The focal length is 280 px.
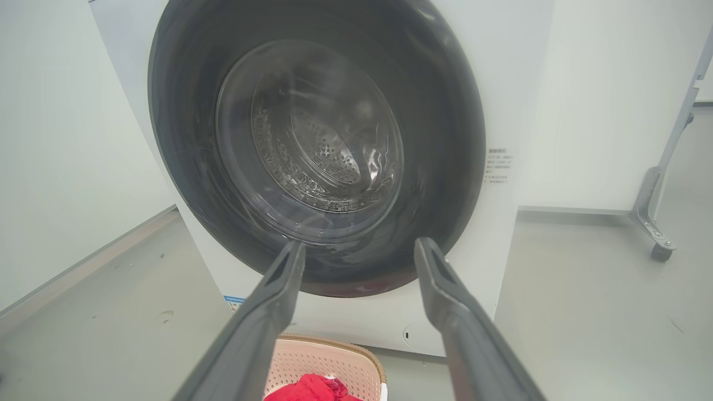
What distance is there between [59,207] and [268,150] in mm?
832

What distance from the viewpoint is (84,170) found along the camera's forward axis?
0.83 meters

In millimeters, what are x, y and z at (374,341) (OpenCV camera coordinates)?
(40, 249, 571)

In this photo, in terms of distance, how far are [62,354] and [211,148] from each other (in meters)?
0.71

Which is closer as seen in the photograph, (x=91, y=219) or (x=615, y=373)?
(x=615, y=373)

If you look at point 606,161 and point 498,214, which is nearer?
point 498,214

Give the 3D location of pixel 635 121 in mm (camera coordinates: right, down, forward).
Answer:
(732, -264, 674)

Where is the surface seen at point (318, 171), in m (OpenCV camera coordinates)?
(-0.062, -0.086, 0.460)

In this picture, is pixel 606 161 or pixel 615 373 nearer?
pixel 615 373

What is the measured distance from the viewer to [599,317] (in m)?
0.57

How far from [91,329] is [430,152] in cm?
94.6

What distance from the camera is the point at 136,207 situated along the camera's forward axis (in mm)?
1033

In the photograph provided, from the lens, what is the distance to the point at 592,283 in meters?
0.65

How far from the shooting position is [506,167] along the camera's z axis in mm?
309

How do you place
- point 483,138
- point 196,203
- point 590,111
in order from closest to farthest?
1. point 483,138
2. point 196,203
3. point 590,111

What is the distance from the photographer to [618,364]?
0.49 metres

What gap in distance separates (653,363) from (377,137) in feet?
2.12

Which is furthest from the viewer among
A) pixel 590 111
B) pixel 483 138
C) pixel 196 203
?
pixel 590 111

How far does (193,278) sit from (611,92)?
1252mm

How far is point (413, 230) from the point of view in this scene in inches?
14.17

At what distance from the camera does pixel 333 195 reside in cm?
47.0

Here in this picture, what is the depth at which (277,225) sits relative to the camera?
1.544 feet

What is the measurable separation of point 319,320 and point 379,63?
1.616ft
